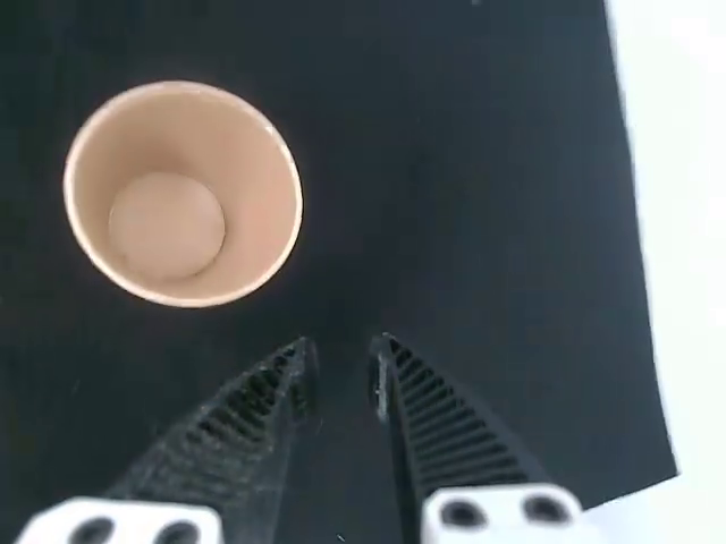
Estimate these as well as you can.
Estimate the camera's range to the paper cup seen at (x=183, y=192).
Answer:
26.6 centimetres
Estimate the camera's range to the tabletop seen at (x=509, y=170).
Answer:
35.2 centimetres
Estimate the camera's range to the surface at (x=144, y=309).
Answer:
25.9 centimetres
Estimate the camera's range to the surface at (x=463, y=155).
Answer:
33.7 centimetres
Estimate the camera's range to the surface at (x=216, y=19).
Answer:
27.4 centimetres
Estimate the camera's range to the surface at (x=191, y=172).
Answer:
26.0 centimetres
